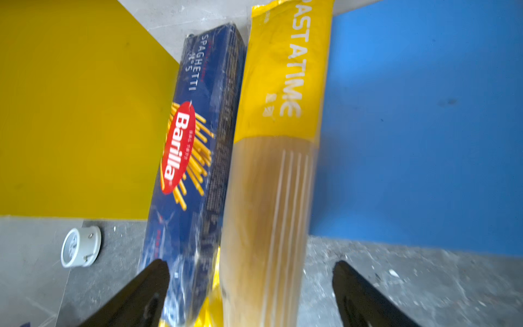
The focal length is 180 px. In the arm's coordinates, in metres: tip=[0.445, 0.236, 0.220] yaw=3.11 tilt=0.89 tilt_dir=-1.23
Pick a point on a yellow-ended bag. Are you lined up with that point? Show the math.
Yellow-ended bag: pixel (280, 142)
Going straight down, the gripper lands at: (263, 261)
Error right in the picture ≈ 0.015 m
Error up in the picture ≈ 0.075 m
Picture right, in the arm's axes = (cos(yaw), sin(yaw)) = (cos(3.11), sin(3.11)) = (-1.000, 0.032)
Picture up, in the arm's axes = (-sin(yaw), cos(yaw)) = (-0.032, -1.000)
Move = error right × picture right + error up × picture up = 0.015 × (-1.000, 0.032) + 0.075 × (-0.032, -1.000) = (-0.017, -0.075) m
New position = tip + move = (0.445, 0.236) + (-0.017, -0.075) = (0.428, 0.161) m
Distance to move = √((-0.017)² + (-0.075)²) = 0.077 m
Lined up (within 0.02 m)? 0.077 ≥ 0.02, so no
